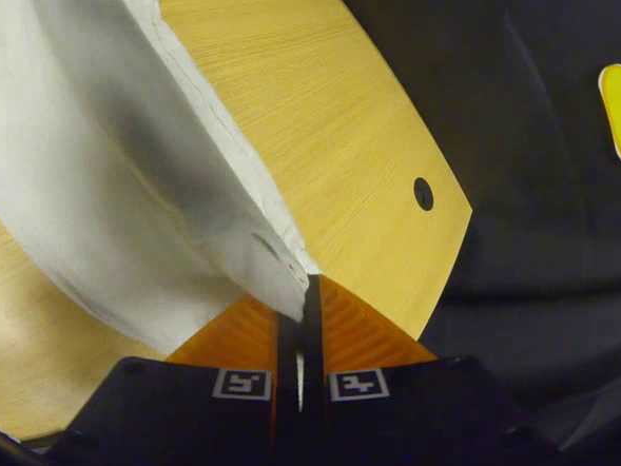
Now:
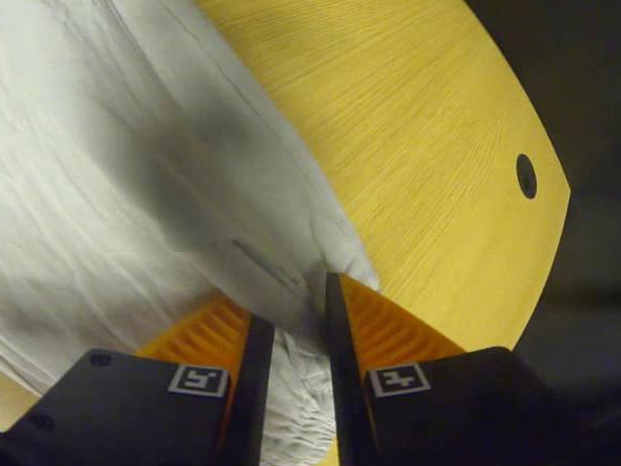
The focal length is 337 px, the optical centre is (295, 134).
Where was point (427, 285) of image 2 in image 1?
[336, 252]
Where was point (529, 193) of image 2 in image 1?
[426, 206]
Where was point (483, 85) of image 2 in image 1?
[389, 125]
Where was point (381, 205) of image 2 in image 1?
[303, 197]
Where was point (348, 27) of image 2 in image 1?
[290, 84]
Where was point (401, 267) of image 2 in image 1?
[317, 237]
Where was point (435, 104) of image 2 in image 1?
[346, 138]
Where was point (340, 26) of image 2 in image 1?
[284, 84]
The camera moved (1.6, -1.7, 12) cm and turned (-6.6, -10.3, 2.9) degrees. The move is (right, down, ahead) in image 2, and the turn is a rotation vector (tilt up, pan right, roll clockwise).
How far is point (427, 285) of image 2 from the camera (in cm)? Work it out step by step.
Same point in image 1: (336, 252)
Lens distortion: too large to triangulate
Estimated depth ≈ 17.9 cm
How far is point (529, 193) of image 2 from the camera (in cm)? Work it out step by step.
Same point in image 1: (426, 206)
Lens distortion: too large to triangulate
Estimated depth ≈ 29.6 cm
